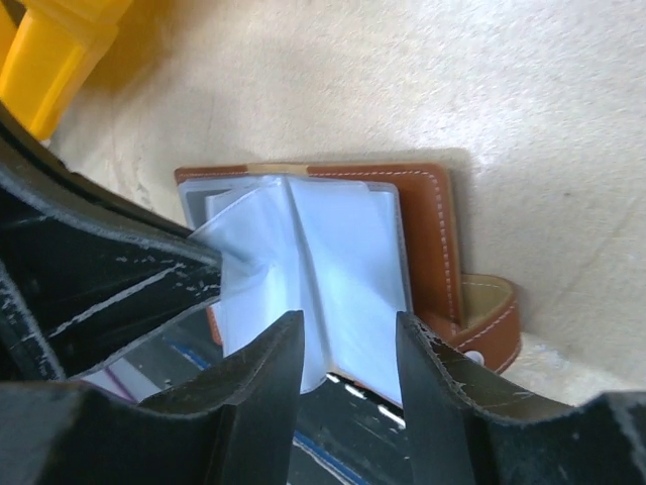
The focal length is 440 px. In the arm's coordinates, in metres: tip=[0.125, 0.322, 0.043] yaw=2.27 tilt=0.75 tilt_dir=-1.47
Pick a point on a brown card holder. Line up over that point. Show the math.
Brown card holder: at (465, 303)
Spot straight below the gripper: (384, 299)
Error right in the image ≈ 0.028 m
Error up in the image ≈ 0.004 m
Image right, in the arm's axes = (cos(yaw), sin(yaw)) = (cos(2.27), sin(2.27)) = (-0.644, 0.765)
Image up, in the arm's axes = (-sin(yaw), cos(yaw)) = (-0.765, -0.644)
Move = error right · image right + error up · image up = 0.028 · (-0.644, 0.765) + 0.004 · (-0.765, -0.644) = (-0.021, 0.019) m
New position = tip + move = (0.125, 0.322) + (-0.021, 0.019) = (0.104, 0.341) m
Distance to move = √((-0.021)² + 0.019²) = 0.028 m
Lined up before moving (within 0.02 m)? 0.028 ≥ 0.02, so no
